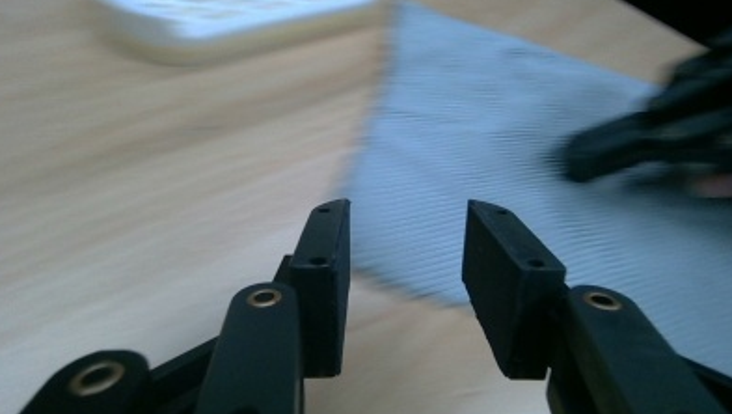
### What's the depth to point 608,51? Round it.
34 centimeters

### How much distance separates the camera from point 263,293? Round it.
7 centimeters

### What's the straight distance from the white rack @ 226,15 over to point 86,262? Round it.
14 centimeters

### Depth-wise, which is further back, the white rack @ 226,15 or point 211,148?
The white rack @ 226,15

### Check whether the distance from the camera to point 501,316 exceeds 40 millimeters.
Yes

